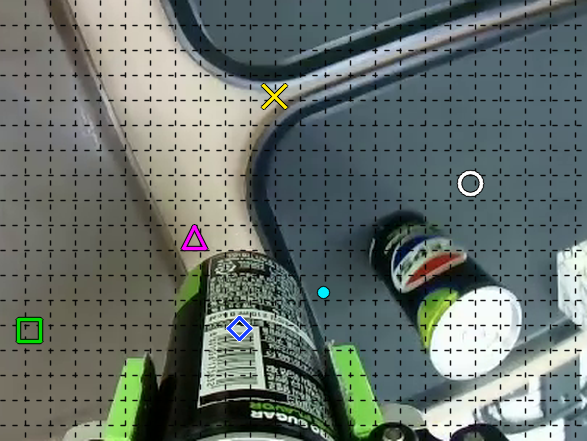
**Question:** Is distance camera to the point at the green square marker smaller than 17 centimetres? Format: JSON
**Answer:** {"answer": false}

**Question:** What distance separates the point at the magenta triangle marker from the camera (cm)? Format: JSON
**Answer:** {"answer_cm": 33.1}

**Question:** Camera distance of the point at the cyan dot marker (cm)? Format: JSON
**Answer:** {"answer_cm": 35.9}

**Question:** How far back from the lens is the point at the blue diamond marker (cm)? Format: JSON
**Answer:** {"answer_cm": 15.2}

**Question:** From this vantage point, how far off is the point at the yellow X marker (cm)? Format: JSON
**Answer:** {"answer_cm": 30.9}

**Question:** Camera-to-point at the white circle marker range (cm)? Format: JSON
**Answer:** {"answer_cm": 34.9}

